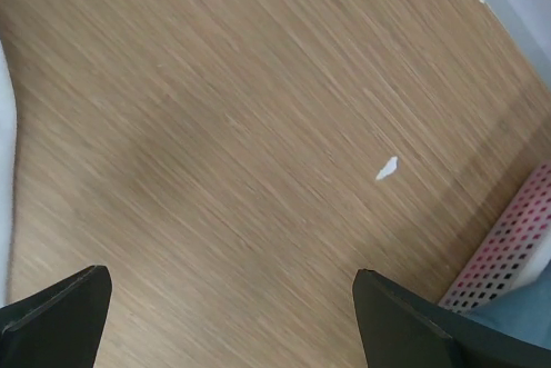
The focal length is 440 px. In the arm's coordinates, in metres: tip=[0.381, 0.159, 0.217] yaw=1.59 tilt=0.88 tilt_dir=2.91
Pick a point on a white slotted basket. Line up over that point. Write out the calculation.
White slotted basket: at (541, 215)
Spot straight below the gripper: (159, 240)
Gap right in the picture ≈ 0.310 m
Gap up in the picture ≈ 0.022 m
Picture right, in the arm's axes = (cos(yaw), sin(yaw)) = (cos(1.59), sin(1.59)) = (-0.019, 1.000)
Picture up, in the arm's axes = (-sin(yaw), cos(yaw)) = (-1.000, -0.019)
Move = gap right · picture right + gap up · picture up = 0.310 · (-0.019, 1.000) + 0.022 · (-1.000, -0.019) = (-0.028, 0.310) m
New position = tip + move = (0.381, 0.159) + (-0.028, 0.310) = (0.353, 0.469) m
Distance to move = √((-0.028)² + 0.310²) = 0.311 m
Lined up before moving (within 0.02 m)? 0.311 ≥ 0.02, so no
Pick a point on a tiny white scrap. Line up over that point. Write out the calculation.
Tiny white scrap: at (391, 167)
Spot straight below the gripper: (159, 240)
Gap right in the picture ≈ 0.208 m
Gap up in the picture ≈ 0.064 m
Picture right, in the arm's axes = (cos(yaw), sin(yaw)) = (cos(1.59), sin(1.59)) = (-0.019, 1.000)
Picture up, in the arm's axes = (-sin(yaw), cos(yaw)) = (-1.000, -0.019)
Move = gap right · picture right + gap up · picture up = 0.208 · (-0.019, 1.000) + 0.064 · (-1.000, -0.019) = (-0.068, 0.207) m
New position = tip + move = (0.381, 0.159) + (-0.068, 0.207) = (0.313, 0.366) m
Distance to move = √((-0.068)² + 0.207²) = 0.218 m
Lined up before moving (within 0.02 m)? 0.218 ≥ 0.02, so no
